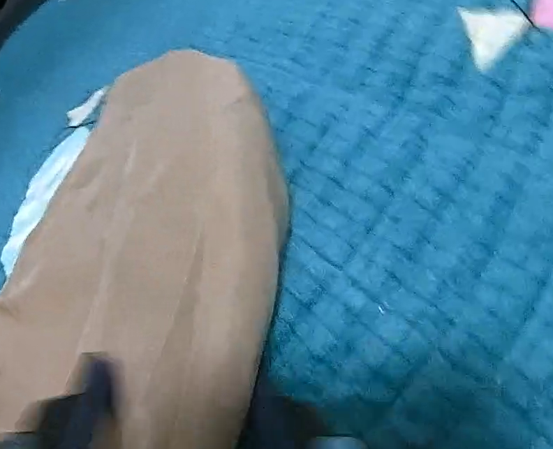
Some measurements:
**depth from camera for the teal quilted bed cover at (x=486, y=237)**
It's roughly 11.4 cm from the lens.

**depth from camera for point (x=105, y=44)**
It's roughly 30.8 cm from the lens.

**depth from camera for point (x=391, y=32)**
It's roughly 17.4 cm from the lens.

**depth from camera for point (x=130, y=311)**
It's roughly 13.0 cm from the lens.

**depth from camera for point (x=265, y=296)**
It's roughly 12.6 cm from the lens.

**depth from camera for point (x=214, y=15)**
It's roughly 24.9 cm from the lens.

